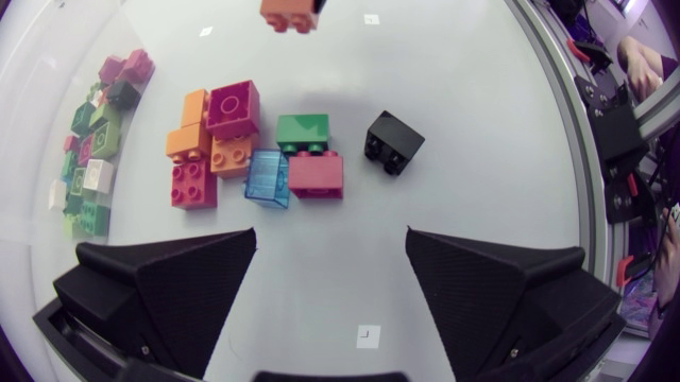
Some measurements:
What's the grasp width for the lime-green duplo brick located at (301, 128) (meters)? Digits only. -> 0.022
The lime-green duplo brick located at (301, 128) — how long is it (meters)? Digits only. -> 0.031
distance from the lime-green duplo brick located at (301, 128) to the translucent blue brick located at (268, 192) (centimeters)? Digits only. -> 4.3
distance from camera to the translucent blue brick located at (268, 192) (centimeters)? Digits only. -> 13.5
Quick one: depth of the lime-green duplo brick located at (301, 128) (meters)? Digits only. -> 0.144
